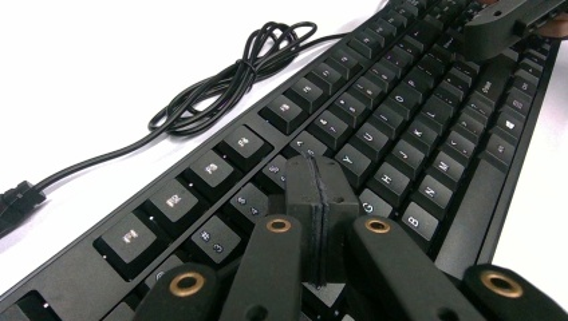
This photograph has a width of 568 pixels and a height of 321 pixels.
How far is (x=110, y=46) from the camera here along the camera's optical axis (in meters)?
0.18

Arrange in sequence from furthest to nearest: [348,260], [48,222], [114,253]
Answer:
[48,222], [114,253], [348,260]

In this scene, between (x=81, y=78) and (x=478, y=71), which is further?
(x=478, y=71)

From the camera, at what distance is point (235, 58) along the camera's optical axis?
19.0 centimetres

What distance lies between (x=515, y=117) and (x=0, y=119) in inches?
11.03

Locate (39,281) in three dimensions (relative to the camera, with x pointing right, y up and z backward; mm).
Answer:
(-77, -38, -91)

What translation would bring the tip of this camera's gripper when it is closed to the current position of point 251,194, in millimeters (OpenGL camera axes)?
(-23, -6, -2)

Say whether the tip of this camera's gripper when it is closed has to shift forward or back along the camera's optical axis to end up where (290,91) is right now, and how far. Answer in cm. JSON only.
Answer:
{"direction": "forward", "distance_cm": 3.9}

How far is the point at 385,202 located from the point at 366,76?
0.08 m

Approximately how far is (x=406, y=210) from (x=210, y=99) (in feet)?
0.39

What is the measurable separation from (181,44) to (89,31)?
2.25 inches

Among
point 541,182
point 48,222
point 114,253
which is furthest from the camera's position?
point 541,182

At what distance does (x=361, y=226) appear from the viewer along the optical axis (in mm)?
68

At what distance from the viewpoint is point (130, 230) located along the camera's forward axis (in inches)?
3.95

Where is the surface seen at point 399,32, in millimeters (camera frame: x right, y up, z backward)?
(82, 91, -205)

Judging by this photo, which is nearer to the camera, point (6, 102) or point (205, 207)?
point (205, 207)

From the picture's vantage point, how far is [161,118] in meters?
0.15

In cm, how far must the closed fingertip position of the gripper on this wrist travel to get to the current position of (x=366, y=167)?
3.5

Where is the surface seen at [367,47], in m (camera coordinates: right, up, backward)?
(0.053, 0.071, -0.183)

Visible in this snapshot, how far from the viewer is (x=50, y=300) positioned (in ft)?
0.29

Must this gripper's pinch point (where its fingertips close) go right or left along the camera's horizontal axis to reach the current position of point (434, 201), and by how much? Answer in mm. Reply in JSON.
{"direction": "right", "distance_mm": 59}

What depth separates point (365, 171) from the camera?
13.3 cm

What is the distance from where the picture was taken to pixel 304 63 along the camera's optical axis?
199 mm

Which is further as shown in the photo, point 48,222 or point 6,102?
point 6,102

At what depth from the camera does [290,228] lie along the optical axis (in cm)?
6.7

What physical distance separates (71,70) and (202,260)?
140 mm
